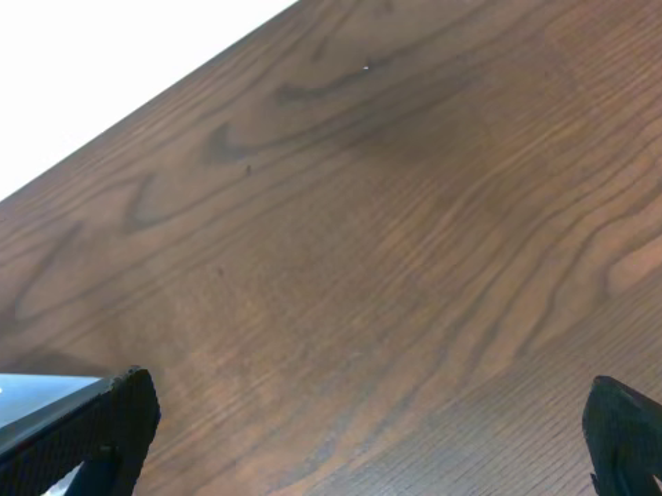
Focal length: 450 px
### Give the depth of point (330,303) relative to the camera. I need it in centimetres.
33.8

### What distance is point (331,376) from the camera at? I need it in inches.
12.9

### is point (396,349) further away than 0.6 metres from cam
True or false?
false

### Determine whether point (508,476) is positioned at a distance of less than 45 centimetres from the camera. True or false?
true

